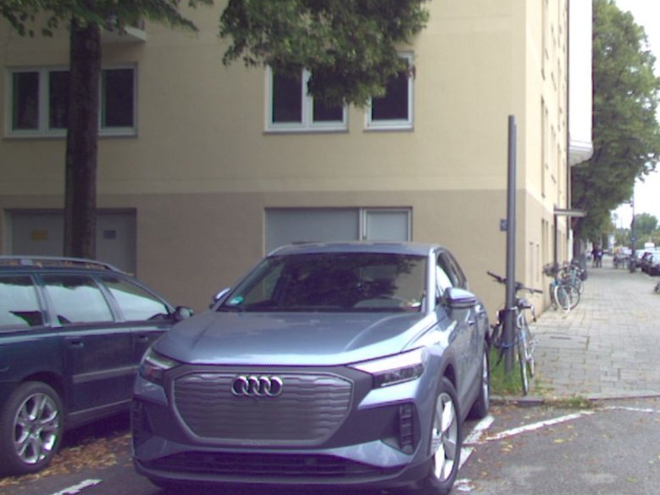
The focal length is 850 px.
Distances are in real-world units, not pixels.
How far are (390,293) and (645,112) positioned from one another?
4673cm

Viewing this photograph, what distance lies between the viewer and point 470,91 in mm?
15088

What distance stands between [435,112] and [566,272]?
731 cm

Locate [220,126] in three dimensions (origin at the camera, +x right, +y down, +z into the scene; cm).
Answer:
(-201, -224, 1653)

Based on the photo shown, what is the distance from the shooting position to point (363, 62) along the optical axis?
378 inches

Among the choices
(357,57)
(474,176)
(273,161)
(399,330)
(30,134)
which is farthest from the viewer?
(30,134)

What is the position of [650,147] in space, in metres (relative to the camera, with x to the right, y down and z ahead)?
(18.99, -5.80, 47.95)

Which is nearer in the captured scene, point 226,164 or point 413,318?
point 413,318

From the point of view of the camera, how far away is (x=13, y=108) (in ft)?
60.0

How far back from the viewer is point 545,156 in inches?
795

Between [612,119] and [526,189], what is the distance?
38732 millimetres

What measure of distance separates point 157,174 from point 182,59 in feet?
7.18

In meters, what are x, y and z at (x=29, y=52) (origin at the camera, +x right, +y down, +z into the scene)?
(-5.89, -3.77, 17.82)

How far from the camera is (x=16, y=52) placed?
1786cm

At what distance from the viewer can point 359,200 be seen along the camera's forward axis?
15670mm

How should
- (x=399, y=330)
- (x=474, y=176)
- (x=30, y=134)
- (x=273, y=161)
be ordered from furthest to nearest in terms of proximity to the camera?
1. (x=30, y=134)
2. (x=273, y=161)
3. (x=474, y=176)
4. (x=399, y=330)

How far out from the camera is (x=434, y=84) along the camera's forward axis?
15.2 m

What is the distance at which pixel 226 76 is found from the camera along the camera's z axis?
16.5m

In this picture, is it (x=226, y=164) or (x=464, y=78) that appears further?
(x=226, y=164)

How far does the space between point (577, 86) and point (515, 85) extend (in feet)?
89.5

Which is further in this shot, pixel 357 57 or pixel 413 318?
pixel 357 57

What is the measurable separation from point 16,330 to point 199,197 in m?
10.8

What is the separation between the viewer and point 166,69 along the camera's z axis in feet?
55.4
